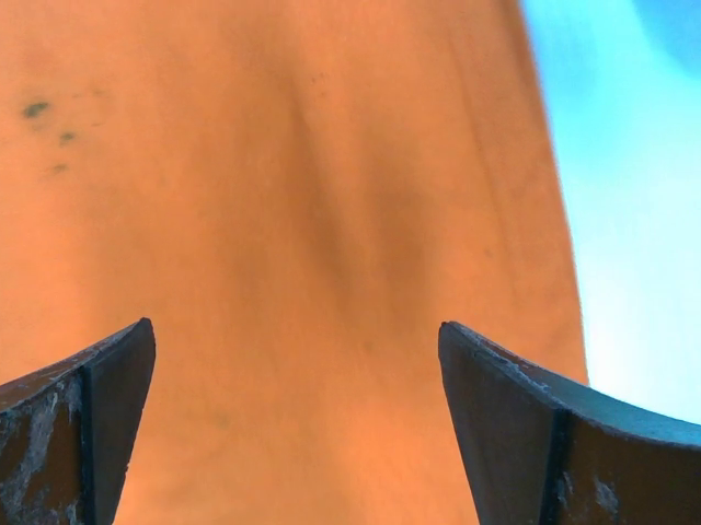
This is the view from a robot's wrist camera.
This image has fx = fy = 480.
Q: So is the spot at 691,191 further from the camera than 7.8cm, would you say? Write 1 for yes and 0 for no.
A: 1
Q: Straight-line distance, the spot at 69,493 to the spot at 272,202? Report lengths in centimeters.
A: Straight line: 13.6cm.
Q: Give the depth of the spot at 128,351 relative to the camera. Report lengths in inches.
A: Its depth is about 4.7in.
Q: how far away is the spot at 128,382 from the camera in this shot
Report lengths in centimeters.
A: Around 11.9cm.
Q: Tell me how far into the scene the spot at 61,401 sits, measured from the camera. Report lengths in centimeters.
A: It's 8.5cm away.
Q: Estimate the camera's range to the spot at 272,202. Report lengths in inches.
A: It's roughly 8.0in from the lens.
